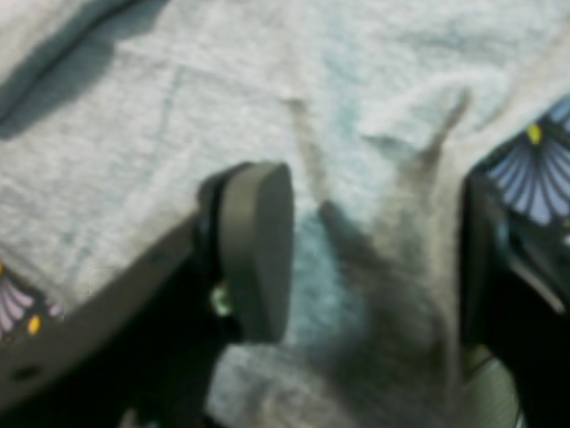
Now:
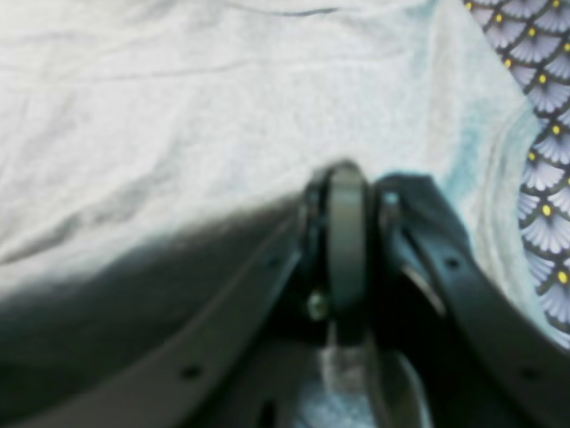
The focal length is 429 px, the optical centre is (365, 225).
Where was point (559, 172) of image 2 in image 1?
out of view
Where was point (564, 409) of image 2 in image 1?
on the gripper
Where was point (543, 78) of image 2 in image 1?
out of view
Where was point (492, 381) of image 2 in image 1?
on the gripper
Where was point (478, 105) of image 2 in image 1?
out of view
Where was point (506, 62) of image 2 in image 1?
out of view
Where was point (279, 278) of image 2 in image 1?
on the gripper
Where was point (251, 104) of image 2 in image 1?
out of view
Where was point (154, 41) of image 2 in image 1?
out of view
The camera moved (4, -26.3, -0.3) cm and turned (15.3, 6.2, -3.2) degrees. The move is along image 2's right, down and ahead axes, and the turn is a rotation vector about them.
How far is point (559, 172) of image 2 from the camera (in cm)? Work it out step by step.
Same point in image 1: out of view, so can't triangulate
Estimated depth: about 26.2 cm
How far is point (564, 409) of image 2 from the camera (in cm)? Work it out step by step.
Same point in image 1: it moves with the camera, so can't triangulate
Estimated depth: about 5.1 cm
